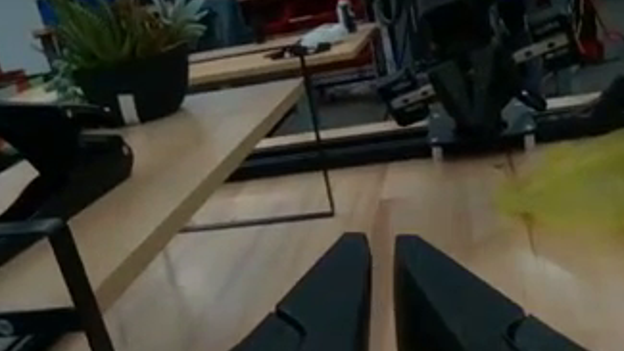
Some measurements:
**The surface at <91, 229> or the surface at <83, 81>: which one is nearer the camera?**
The surface at <91, 229>.

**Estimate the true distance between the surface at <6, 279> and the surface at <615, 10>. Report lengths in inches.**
Around 190.8in.

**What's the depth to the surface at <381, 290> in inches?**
Around 18.7in.

